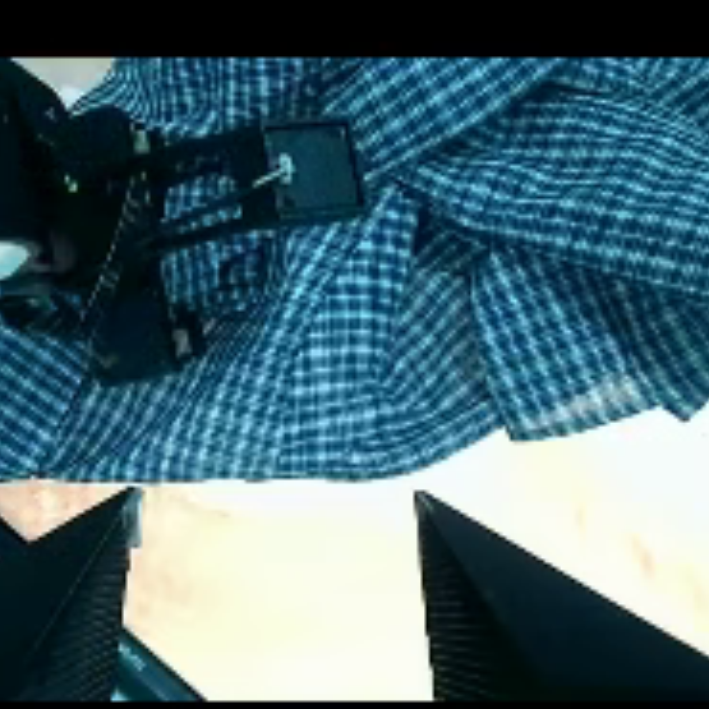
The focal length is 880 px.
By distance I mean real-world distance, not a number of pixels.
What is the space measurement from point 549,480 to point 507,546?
1.329 ft

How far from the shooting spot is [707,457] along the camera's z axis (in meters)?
0.522

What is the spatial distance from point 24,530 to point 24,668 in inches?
18.43

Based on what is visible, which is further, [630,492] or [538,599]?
[630,492]

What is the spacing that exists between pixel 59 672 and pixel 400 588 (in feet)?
1.354

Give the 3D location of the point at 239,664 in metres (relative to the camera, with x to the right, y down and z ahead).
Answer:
(-0.068, 0.184, 0.506)

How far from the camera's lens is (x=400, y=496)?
1.726 feet

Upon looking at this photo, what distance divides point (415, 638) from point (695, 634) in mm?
152

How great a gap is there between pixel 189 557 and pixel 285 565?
0.061 meters

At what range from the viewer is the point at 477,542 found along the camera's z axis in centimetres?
13.4

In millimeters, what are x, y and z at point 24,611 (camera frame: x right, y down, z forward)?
(-42, 32, 106)

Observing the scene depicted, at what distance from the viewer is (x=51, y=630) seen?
11.0 cm

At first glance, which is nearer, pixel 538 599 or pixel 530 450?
pixel 538 599

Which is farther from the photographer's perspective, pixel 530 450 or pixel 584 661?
pixel 530 450

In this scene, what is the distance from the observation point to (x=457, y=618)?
0.438 feet

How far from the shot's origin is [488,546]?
5.24 inches

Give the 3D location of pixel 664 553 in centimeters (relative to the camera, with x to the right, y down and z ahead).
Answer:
(17.4, 11.3, 50.8)

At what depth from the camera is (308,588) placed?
1.690 ft

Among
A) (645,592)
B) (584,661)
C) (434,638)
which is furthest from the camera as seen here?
(645,592)

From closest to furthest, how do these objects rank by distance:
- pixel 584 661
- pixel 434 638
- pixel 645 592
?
pixel 584 661 → pixel 434 638 → pixel 645 592

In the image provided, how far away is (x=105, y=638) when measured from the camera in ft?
0.441

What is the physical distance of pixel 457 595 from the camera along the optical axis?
0.436 feet

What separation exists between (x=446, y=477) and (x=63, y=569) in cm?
42.5
